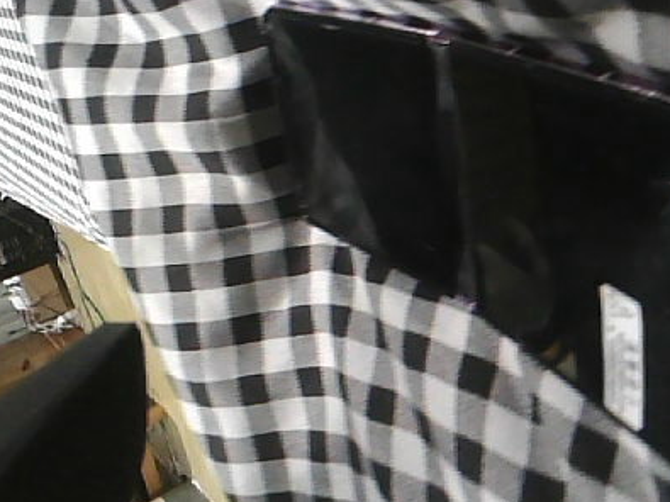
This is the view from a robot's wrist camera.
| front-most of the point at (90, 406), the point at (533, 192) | the point at (90, 406) |
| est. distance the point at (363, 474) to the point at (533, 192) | 0.12 m |
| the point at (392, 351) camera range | 0.25 m |
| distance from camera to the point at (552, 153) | 0.17 m |
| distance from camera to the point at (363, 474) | 0.26 m |
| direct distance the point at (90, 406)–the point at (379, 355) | 0.16 m |
